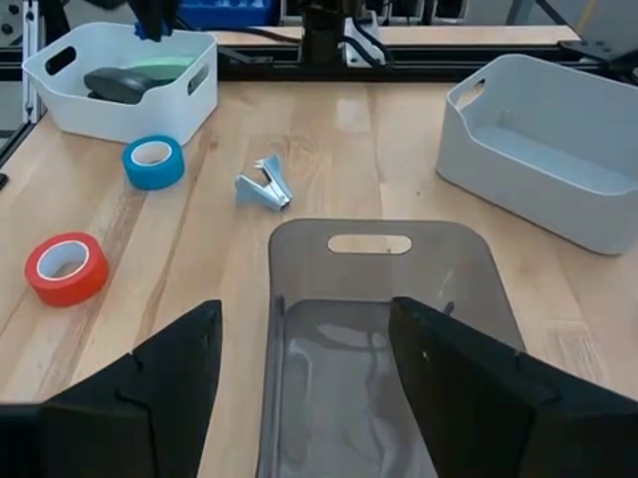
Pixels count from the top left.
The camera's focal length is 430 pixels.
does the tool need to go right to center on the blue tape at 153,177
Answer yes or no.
no
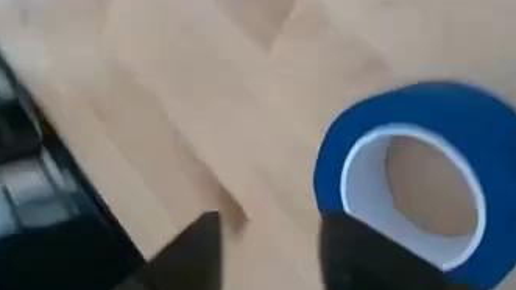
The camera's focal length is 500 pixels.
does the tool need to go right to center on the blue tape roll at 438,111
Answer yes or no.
yes
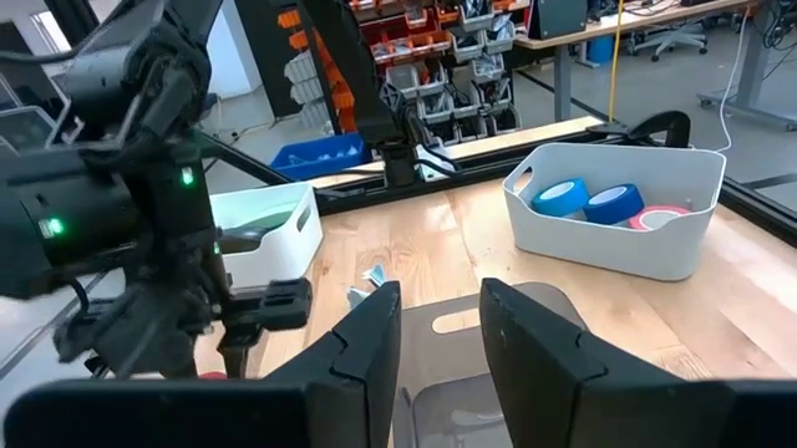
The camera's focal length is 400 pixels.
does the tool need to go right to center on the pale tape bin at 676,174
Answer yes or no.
yes
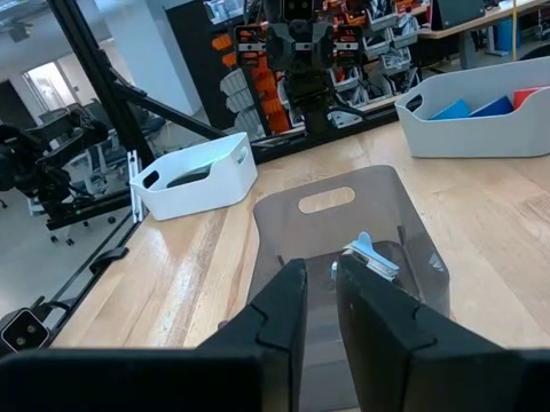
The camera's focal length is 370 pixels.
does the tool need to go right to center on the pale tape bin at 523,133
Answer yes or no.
yes
